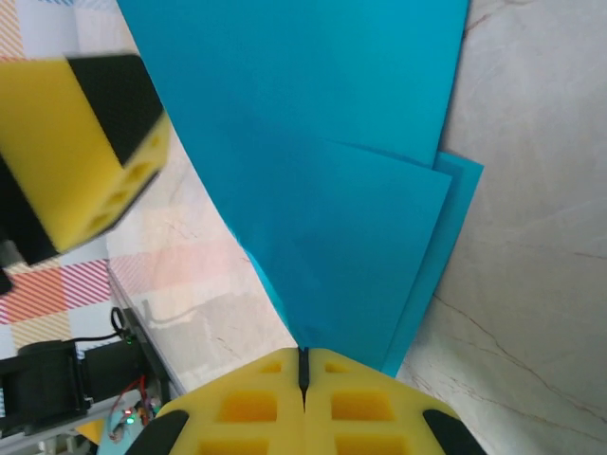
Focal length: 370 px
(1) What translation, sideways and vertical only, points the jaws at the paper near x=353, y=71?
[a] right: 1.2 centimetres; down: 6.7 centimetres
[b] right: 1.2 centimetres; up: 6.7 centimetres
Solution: b
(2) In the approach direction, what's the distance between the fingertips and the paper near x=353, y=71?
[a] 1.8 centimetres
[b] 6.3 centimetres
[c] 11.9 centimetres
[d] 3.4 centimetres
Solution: d
